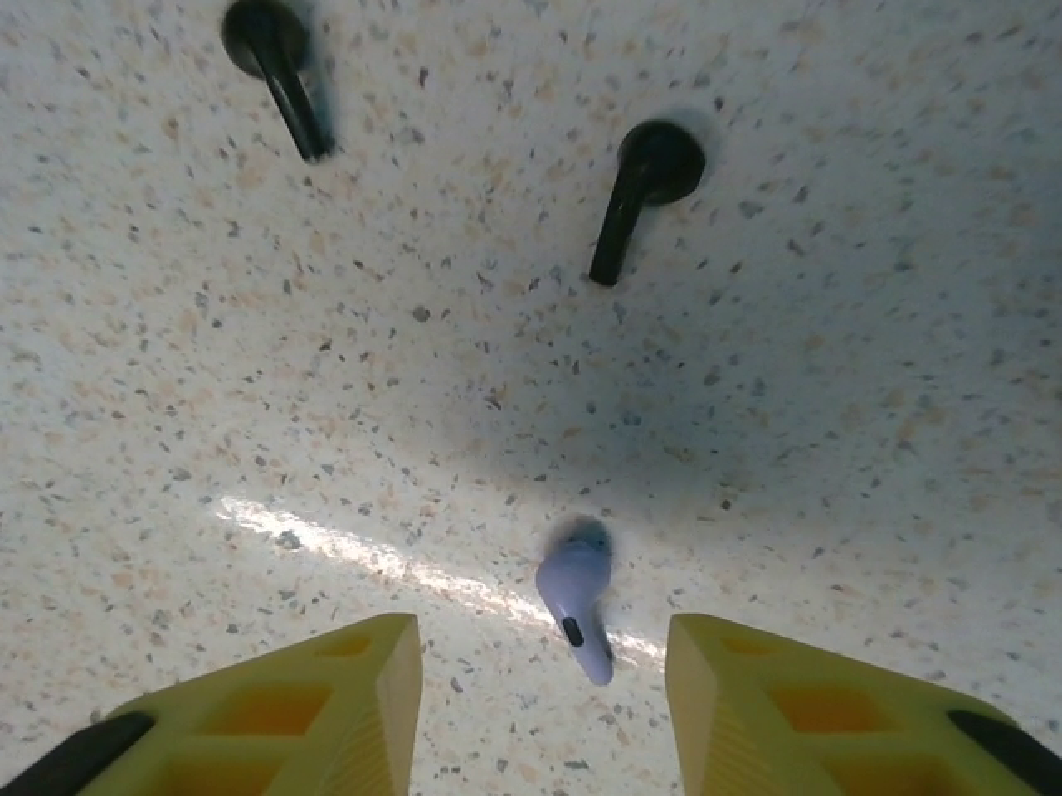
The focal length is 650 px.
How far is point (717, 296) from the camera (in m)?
0.13
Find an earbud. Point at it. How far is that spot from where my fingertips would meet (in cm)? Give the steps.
Where the fingertips would meet: at (543, 645), depth ≈ 9.3 cm
Earbud: at (573, 576), depth ≈ 13.4 cm
Ahead = object depth − fingertip depth = 13.4 − 9.3 = 4.1 cm
Right of the fingertips ≈ 0.7 cm
Down from the fingertips ≈ 0.1 cm
Distance = √(ahead² + right² + down²) = √(4.1² + 0.7² + 0.1²) = 4.2 cm
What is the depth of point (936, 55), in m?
0.12
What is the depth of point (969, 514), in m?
0.13
